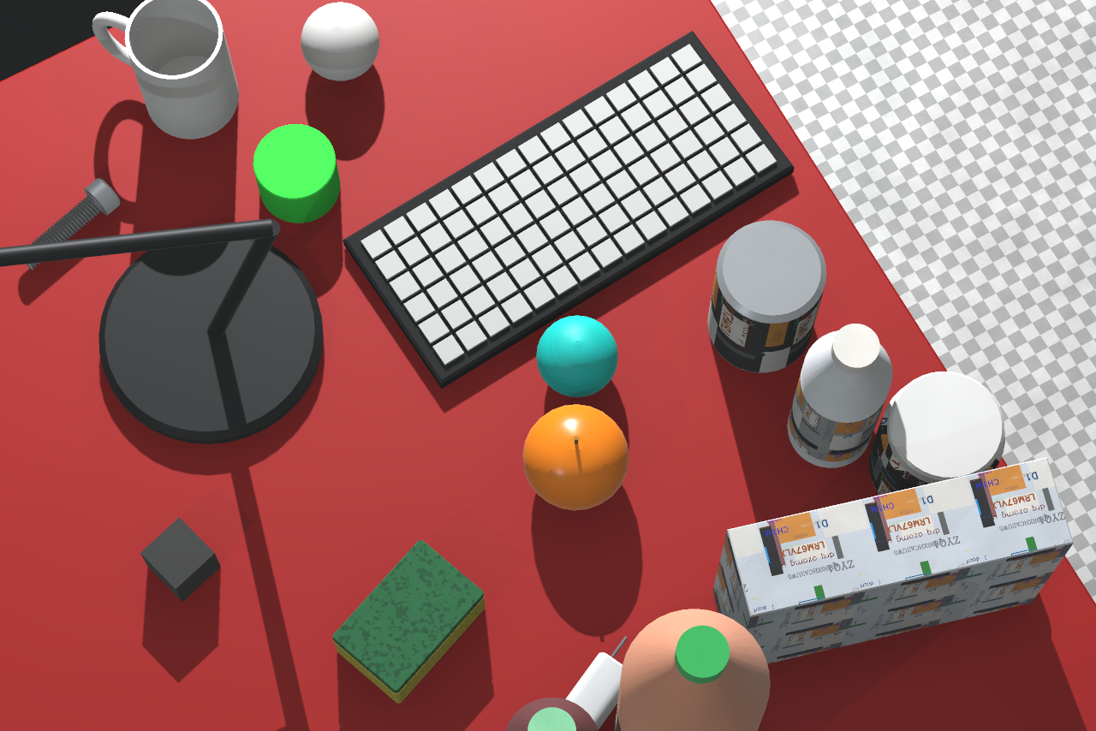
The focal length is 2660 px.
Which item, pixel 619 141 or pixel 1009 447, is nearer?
pixel 619 141

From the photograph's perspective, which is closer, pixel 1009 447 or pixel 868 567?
pixel 868 567

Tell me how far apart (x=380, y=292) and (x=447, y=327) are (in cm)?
5.5

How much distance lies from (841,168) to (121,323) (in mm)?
1097

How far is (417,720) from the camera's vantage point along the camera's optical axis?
5.881ft

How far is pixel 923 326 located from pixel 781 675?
965 mm

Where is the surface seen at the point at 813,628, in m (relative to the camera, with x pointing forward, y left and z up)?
(1.733, -0.173, -0.171)

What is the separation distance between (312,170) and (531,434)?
0.819 feet

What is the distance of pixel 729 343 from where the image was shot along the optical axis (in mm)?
1839

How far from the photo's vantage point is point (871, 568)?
65.58 inches

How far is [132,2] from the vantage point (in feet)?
7.552

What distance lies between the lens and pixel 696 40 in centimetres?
194.3

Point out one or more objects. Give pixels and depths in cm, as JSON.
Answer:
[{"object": "ball", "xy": [577, 356], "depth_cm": 181.9}, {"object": "bottle", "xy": [693, 676], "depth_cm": 148.8}]

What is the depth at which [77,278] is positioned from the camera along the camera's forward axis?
1897 millimetres

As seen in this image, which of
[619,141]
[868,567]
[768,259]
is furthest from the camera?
[619,141]

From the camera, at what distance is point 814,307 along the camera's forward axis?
1786 mm

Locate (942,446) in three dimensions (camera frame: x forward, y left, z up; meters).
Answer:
(1.756, -0.260, -0.053)

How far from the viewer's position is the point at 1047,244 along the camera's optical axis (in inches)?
107.75
